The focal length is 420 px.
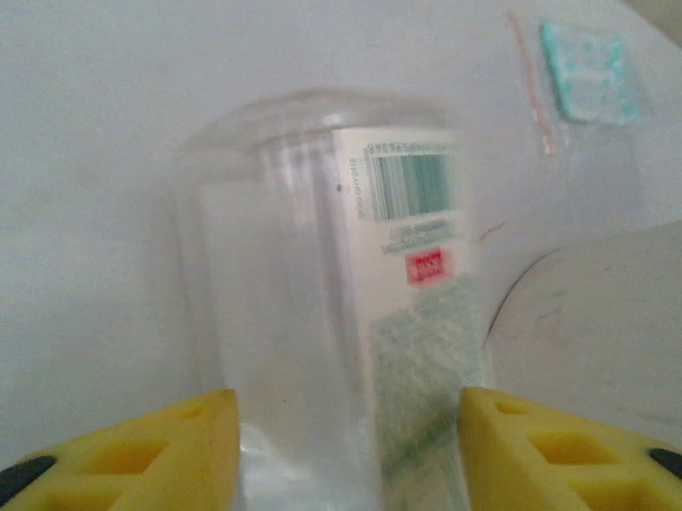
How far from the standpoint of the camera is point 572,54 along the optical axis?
10.76 inches

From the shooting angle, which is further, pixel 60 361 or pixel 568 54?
pixel 568 54

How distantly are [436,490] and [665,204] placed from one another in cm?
34.3

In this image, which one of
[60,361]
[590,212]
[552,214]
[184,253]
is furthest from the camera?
[590,212]

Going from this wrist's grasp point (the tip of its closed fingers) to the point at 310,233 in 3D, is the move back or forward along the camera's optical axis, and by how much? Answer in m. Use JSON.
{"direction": "back", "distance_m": 0.018}

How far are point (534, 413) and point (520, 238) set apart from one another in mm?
159

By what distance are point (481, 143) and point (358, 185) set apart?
0.528 feet

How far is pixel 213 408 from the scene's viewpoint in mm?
80

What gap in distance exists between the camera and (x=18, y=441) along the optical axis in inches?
4.04

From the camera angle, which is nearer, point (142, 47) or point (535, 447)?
point (535, 447)

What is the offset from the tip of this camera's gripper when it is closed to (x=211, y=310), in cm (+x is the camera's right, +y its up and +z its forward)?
(-4.2, 1.7, 3.8)

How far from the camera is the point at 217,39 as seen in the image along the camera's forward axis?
14.7 centimetres

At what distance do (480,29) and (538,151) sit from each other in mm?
76

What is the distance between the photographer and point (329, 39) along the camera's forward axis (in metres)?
0.17

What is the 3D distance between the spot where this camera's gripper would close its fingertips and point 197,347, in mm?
57

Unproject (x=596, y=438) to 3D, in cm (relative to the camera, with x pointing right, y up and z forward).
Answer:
(4.2, -3.0, 6.8)

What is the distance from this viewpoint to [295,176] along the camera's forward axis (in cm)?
7.6

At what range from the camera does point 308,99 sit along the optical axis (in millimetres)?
163

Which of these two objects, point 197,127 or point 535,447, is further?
point 197,127

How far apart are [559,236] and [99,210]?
0.23 meters

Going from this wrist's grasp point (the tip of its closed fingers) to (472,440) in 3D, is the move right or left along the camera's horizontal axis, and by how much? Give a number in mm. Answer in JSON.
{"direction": "right", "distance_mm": 25}

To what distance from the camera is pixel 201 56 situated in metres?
0.14

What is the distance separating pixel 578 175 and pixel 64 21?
26.9cm

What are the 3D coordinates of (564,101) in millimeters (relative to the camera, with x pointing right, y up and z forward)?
(139, 96, 260)

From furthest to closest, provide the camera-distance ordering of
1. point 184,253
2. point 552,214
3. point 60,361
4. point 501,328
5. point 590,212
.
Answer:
point 590,212, point 552,214, point 501,328, point 184,253, point 60,361

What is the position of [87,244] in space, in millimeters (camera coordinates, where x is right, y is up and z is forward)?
(-71, 3, 117)

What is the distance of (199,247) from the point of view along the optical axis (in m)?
0.13
